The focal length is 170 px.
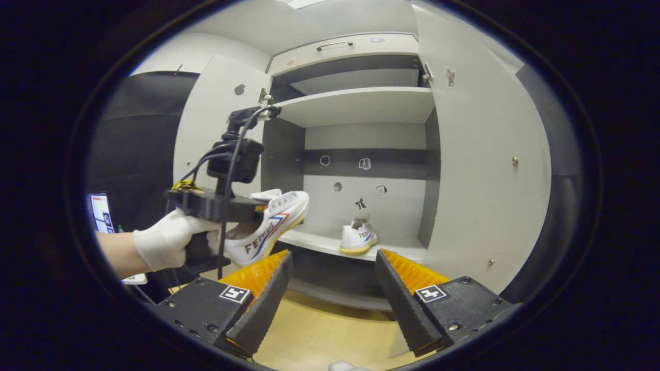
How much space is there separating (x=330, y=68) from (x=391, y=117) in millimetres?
281

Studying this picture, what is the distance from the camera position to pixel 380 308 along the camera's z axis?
335 mm

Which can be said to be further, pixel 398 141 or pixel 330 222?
pixel 330 222

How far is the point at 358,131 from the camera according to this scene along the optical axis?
599 mm

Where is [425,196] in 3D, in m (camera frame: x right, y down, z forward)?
(0.328, 0.028, 0.512)

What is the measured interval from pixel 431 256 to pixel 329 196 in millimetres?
461

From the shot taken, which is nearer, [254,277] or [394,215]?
[254,277]

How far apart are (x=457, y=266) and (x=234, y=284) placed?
0.875 feet

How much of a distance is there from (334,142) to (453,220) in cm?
54.0

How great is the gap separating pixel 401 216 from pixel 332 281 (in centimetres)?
36.0

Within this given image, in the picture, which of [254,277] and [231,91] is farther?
[231,91]

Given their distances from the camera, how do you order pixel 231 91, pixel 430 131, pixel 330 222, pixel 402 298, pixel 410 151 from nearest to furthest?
pixel 402 298 < pixel 231 91 < pixel 430 131 < pixel 410 151 < pixel 330 222

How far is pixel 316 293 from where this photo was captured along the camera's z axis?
41.7 centimetres

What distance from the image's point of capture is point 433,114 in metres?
0.36

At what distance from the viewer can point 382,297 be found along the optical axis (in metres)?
0.39

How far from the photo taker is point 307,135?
0.69 m

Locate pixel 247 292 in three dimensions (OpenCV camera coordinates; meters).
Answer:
(-0.047, 0.065, 0.066)

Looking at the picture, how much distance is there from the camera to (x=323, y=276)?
51.7cm

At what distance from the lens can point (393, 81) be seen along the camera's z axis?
450 millimetres

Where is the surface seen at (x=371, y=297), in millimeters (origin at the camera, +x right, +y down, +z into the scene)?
(124, 378, 397)

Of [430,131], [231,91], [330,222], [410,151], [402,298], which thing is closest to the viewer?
[402,298]

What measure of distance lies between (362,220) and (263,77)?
0.62 m

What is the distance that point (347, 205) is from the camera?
2.083ft
